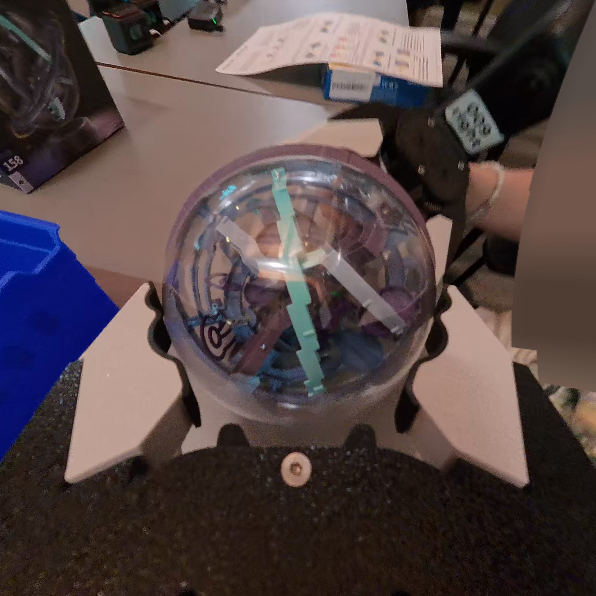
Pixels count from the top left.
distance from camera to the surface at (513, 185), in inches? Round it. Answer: 11
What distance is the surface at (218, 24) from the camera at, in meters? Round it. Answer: 0.59
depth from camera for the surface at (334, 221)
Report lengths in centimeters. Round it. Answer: 11
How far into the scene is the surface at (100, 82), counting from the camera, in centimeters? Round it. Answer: 32
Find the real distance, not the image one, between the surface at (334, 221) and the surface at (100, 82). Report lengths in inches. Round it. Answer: 17
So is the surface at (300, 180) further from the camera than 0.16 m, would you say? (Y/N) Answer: N
